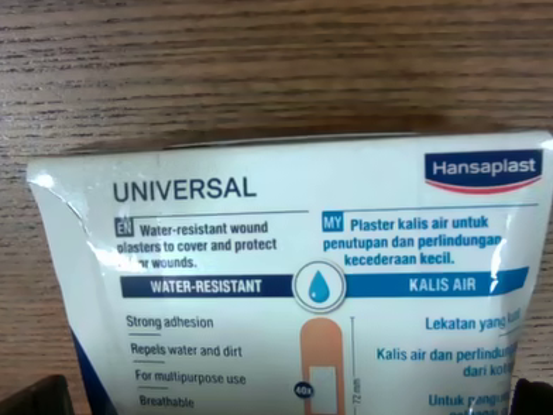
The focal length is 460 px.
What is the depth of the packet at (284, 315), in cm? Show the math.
Actual span ≈ 7.3 cm
Edges: (69, 321), (524, 309)
Span in the image = √((524 − 69)² + (321 − 309)²) = 455 px
Depth = focal length × actual span / span in the image = 460 × 7.3 / 455 = 7.4 cm
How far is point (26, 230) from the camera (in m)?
0.115
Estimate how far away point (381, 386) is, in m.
0.072
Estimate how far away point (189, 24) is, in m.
0.101
